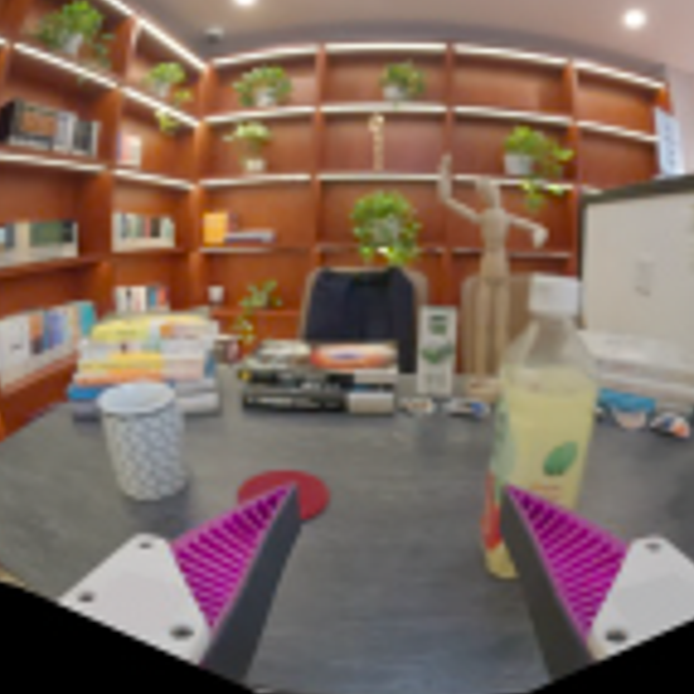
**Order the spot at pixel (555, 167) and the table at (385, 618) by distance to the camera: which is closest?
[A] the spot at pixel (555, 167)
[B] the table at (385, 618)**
B

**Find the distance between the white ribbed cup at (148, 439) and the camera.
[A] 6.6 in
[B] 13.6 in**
B

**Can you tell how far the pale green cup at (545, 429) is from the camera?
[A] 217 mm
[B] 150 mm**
A

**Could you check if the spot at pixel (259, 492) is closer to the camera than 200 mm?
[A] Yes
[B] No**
B

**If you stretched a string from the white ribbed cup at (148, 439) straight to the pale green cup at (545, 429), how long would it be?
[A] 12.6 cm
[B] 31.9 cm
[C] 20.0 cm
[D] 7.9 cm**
B

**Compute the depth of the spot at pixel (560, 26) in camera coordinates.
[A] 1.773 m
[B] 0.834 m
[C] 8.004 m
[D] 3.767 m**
A

